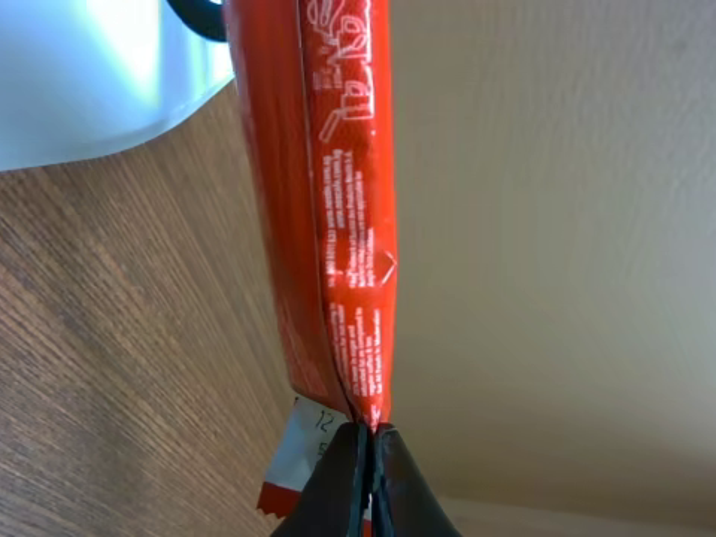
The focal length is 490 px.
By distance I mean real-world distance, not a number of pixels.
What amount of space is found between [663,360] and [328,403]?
0.386m

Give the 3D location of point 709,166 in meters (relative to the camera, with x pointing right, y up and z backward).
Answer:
(0.184, 0.054, -0.247)

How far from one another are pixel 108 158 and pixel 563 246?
262mm

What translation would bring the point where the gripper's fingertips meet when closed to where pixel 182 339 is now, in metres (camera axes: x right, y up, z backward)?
(-0.076, 0.005, -0.111)

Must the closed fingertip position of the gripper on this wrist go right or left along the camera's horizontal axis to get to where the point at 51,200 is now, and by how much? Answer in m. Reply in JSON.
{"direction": "left", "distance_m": 0.089}

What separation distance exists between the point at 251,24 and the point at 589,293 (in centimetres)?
32.8

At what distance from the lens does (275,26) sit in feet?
0.211

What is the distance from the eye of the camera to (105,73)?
3.16 inches

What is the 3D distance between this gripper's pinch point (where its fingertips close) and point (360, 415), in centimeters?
1.6

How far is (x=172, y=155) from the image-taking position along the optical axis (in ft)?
0.634

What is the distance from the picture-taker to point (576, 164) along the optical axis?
262 millimetres

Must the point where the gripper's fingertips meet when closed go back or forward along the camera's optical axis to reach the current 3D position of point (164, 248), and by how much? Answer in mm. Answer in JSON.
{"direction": "forward", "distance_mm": 97}

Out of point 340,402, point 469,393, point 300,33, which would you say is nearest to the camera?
point 300,33

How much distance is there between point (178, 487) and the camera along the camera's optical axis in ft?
0.680

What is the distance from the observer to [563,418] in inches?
18.79

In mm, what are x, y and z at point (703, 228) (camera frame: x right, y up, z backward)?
(202, 23, -276)

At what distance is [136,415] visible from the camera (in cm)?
17.9

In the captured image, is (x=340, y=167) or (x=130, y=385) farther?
(x=130, y=385)

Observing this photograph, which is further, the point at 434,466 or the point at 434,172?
the point at 434,466

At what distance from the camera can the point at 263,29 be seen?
0.214ft

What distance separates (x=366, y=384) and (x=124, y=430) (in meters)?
0.131

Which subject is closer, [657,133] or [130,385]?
[130,385]

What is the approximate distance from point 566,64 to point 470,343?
0.246 metres

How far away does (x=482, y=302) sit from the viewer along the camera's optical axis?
367 mm

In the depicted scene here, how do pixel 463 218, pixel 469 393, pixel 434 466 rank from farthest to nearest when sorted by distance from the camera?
pixel 434 466, pixel 469 393, pixel 463 218

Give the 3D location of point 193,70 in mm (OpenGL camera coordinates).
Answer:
(-31, 38, -92)

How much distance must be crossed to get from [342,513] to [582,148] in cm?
24.8
